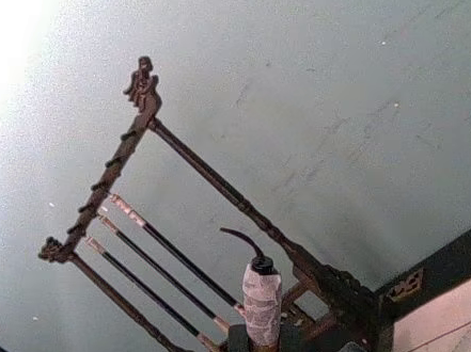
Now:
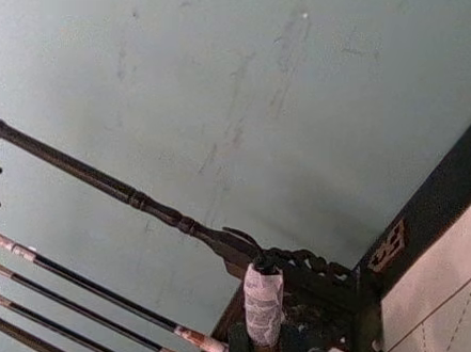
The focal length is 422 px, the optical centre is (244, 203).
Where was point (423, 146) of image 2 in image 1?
[451, 219]
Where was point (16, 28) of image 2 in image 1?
[170, 44]
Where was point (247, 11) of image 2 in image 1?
[355, 89]
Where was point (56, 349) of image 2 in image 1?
[119, 296]
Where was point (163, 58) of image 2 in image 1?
[279, 101]
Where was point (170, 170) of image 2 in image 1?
[250, 181]
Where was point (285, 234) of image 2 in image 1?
[324, 254]
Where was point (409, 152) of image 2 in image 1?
[440, 220]
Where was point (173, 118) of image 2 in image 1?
[268, 145]
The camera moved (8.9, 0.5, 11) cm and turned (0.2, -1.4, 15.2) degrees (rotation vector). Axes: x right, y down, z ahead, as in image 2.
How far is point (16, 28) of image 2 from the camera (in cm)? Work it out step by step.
In image 1: (170, 44)
Lens distortion: small
With the camera's turn undone = (170, 44) rotated by (-0.2, 1.4, -15.2) degrees = (142, 70)
Parallax in x = 142 - 16 = 126 px
Pixels from centre = 142 - 244 = -102 px
Depth = (focal length * move right - pixels from centre * move ahead) / parallax = (422 * 8.9 - (-102) * 11) / 126 = (3755.8 - (-1122)) / 126 = 4877.8 / 126 = 38.7 cm
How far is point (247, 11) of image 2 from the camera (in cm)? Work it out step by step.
In image 1: (355, 89)
Lens distortion: small
With the camera's turn undone = (355, 89) rotated by (-0.2, 1.4, -15.2) degrees = (332, 63)
Parallax in x = 332 - 247 = 85 px
Pixels from centre = 332 - 244 = 88 px
Depth = (focal length * move right - pixels from centre * move ahead) / parallax = (422 * 8.9 - 88 * 11) / 85 = (3755.8 - 968) / 85 = 2787.8 / 85 = 32.8 cm
